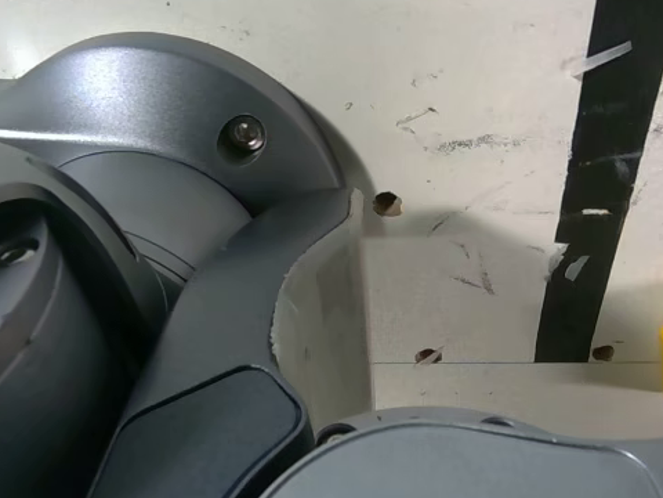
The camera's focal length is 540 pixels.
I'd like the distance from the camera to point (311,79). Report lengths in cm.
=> Approx. 14.5 cm
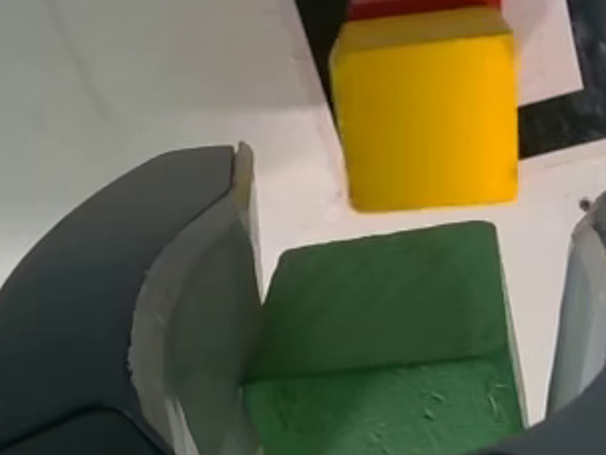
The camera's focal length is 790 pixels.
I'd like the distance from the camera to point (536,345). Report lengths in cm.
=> Approx. 29.4 cm
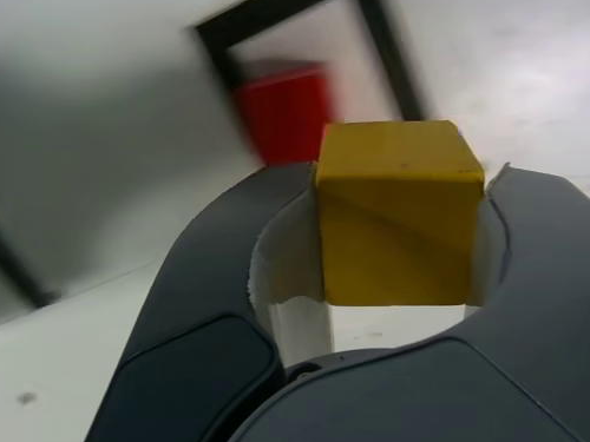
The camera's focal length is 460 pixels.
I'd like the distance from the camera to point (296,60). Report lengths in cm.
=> Approx. 23.5 cm
